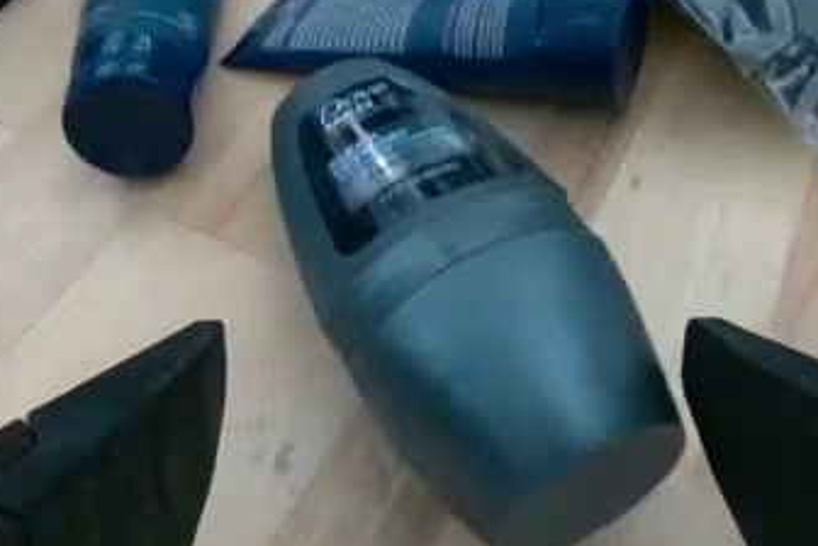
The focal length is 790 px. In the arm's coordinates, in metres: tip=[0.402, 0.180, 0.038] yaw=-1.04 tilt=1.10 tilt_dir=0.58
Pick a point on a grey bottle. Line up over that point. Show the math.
Grey bottle: at (444, 301)
Spot straight below the gripper: (452, 350)
Gap right in the image ≈ -0.001 m
Gap up in the image ≈ 0.005 m
Image right, in the arm's axes = (cos(yaw), sin(yaw)) = (cos(-1.04), sin(-1.04)) = (0.506, -0.862)
Image up, in the arm's axes = (-sin(yaw), cos(yaw)) = (0.862, 0.506)
Move = gap right · image right + gap up · image up = -0.001 · (0.506, -0.862) + 0.005 · (0.862, 0.506) = (0.004, 0.003) m
Goal = tip + move = (0.402, 0.180) + (0.004, 0.003) = (0.406, 0.183) m
Length of the move = √(0.004² + 0.003²) = 0.005 m
Lined up to begin with (within 0.02 m)? 0.005 < 0.02, so yes
